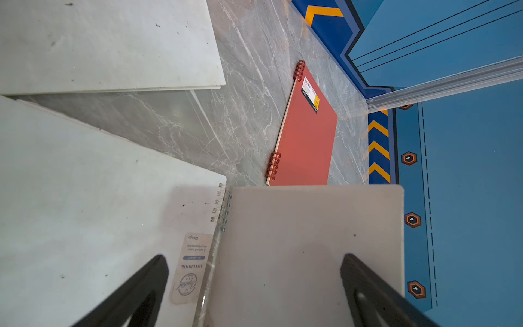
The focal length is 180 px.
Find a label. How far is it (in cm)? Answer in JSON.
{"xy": [191, 266], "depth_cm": 19.7}
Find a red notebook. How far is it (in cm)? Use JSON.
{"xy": [306, 135], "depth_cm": 37.5}
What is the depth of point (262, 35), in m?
0.31
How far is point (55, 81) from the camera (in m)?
0.14
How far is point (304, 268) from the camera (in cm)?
12.3
